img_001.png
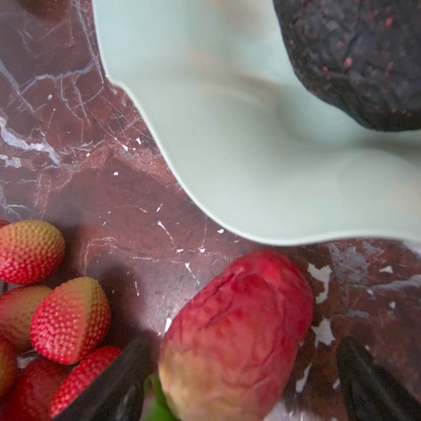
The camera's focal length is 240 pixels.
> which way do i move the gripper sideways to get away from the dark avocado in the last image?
left
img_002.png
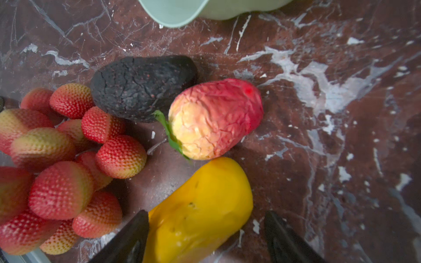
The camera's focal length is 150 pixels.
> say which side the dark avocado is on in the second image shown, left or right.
left
